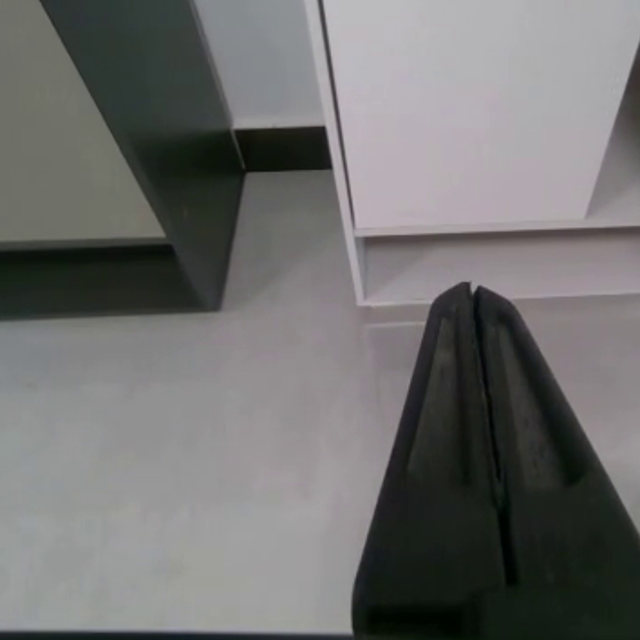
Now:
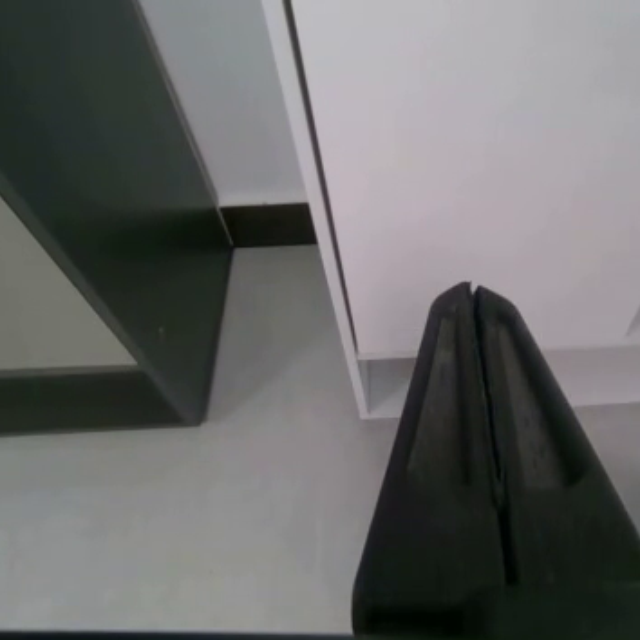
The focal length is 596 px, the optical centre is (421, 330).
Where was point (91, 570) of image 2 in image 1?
[122, 426]
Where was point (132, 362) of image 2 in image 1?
[163, 235]
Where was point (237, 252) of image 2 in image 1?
[248, 176]
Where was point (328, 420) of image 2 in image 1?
[329, 310]
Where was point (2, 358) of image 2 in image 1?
[53, 229]
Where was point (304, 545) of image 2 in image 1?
[308, 408]
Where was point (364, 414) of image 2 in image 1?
[361, 300]
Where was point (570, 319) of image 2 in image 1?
[536, 197]
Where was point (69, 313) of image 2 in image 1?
[113, 180]
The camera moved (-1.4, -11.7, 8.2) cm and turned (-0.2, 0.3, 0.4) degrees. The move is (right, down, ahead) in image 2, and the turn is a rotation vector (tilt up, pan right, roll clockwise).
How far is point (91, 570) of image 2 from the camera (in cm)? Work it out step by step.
Same point in image 1: (122, 426)
Lens distortion: small
With the camera's turn undone = (122, 426) rotated by (0.2, -0.3, -0.4) degrees = (119, 426)
Shift in y = 426 - 570 = -144 px
Pixels from centre = 426 - 330 = 96 px
Depth = (focal length × move down - pixels from centre × move ahead) / shift = (596 × (-11.7) - 96 × 8.2) / (-144) = (-6973.2 - 787.2) / (-144) = -7760.4 / (-144) = 53.9 cm
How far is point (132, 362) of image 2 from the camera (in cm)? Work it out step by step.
Same point in image 1: (163, 235)
Lens distortion: small
With the camera's turn undone = (163, 235) rotated by (0.2, -0.3, -0.4) degrees = (158, 234)
Shift in y = 234 - 362 = -128 px
Pixels from centre = 234 - 330 = -96 px
Depth = (focal length × move down - pixels from centre × move ahead) / shift = (596 × (-11.7) - (-96) × 8.2) / (-128) = (-6973.2 - (-787.2)) / (-128) = -6186 / (-128) = 48.3 cm
